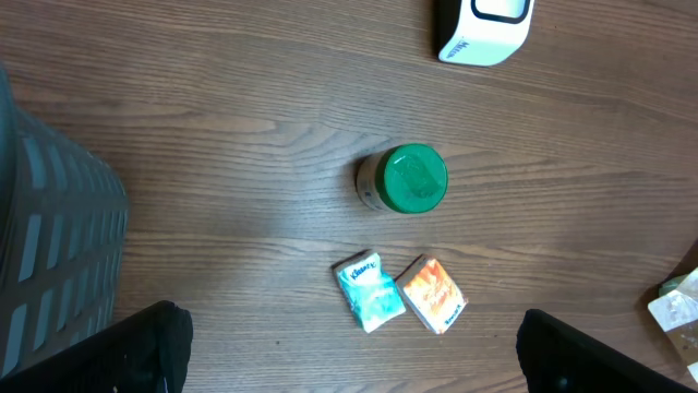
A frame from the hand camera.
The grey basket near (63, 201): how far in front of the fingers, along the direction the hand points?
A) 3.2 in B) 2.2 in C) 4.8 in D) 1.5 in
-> A
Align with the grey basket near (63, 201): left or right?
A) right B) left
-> B
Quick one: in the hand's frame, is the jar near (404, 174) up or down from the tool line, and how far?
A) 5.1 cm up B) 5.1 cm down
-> B
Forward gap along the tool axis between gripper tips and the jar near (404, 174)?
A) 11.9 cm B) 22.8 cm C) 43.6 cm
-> B
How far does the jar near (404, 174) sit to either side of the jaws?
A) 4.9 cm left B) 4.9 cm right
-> B
